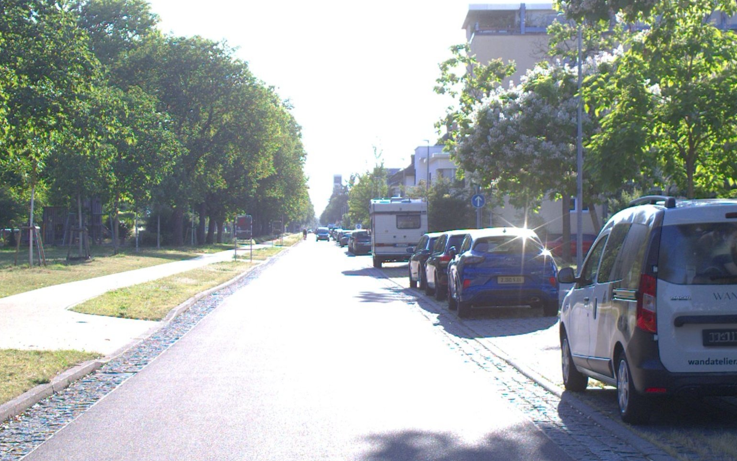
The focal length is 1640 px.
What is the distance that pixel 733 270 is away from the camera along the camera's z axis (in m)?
12.5

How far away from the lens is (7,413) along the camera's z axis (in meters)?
13.3

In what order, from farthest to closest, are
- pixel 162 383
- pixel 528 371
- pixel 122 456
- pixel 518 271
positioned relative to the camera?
1. pixel 518 271
2. pixel 528 371
3. pixel 162 383
4. pixel 122 456

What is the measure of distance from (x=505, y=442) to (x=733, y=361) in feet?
6.15

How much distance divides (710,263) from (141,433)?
4.52 meters

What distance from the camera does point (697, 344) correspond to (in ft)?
40.2

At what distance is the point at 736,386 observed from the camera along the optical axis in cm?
1237

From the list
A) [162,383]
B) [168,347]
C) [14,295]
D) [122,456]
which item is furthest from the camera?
[14,295]

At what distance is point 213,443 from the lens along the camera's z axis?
11.8m

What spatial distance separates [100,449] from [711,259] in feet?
15.8

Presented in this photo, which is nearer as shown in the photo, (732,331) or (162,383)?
(732,331)

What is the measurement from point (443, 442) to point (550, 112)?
3499cm

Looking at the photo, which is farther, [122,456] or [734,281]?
[734,281]

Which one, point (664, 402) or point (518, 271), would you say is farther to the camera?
point (518, 271)

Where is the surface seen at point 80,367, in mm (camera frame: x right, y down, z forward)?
(-3183, 1497, 17987)

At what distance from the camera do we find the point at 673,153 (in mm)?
40540

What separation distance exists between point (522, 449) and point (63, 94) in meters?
29.2

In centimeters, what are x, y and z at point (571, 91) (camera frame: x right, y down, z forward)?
(580, -393, 4690)

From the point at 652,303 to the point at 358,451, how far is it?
2.74 m

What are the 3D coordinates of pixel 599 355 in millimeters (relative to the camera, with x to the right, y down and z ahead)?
(2035, 1095, 14473)

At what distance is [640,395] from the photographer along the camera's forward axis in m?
12.9

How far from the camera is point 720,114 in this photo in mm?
36750

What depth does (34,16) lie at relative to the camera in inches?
1576
